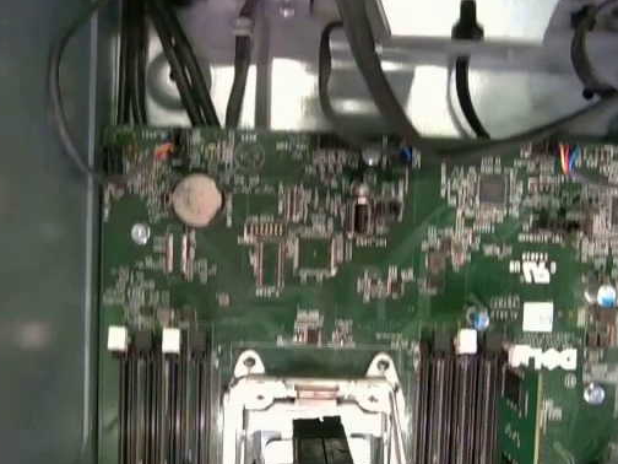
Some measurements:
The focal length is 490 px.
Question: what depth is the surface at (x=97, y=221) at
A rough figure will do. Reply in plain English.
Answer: The depth is 20 cm.

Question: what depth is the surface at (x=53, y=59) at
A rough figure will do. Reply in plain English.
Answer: The depth is 15 cm.

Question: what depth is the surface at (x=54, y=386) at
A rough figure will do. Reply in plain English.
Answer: The depth is 16 cm.

